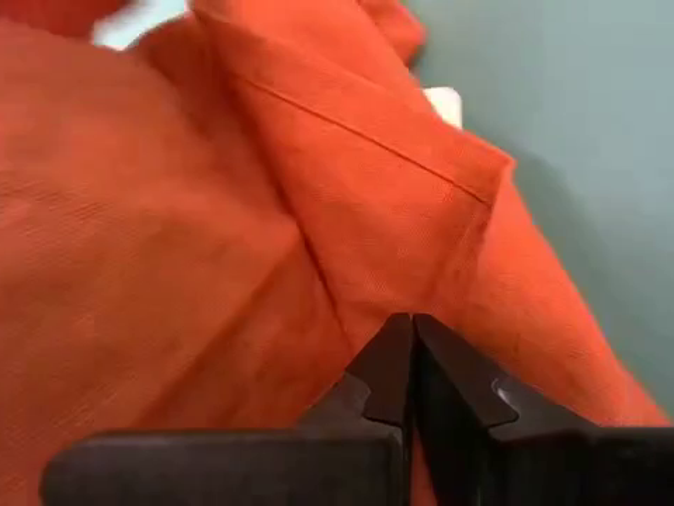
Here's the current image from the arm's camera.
Query: For this image, determine the depth of the spot at column 104, row 297.
1. 22.4 centimetres
2. 49.0 centimetres
3. 4.7 centimetres
4. 10.2 centimetres
Result: 4
Query: So how far away from us is the spot at column 136, row 388 in this picture?
1. 14.7 centimetres
2. 7.0 centimetres
3. 10.2 centimetres
4. 4.9 centimetres
Result: 3
Query: The spot at column 152, row 298 is how far from the camera?
1. 10.7 centimetres
2. 7.4 centimetres
3. 5.1 centimetres
Result: 1
Query: How far from the camera would you say the spot at column 579, row 316 is?
1. 9.4 centimetres
2. 2.0 centimetres
3. 4.3 centimetres
Result: 1
Query: Figure out whether the spot at column 444, row 27 or the spot at column 660, row 56 is nearer the camera.
1. the spot at column 660, row 56
2. the spot at column 444, row 27
Result: 1
Query: How far from the camera would you say the spot at column 417, row 281 is?
1. 25.0 centimetres
2. 8.1 centimetres
3. 17.2 centimetres
4. 11.8 centimetres
Result: 4
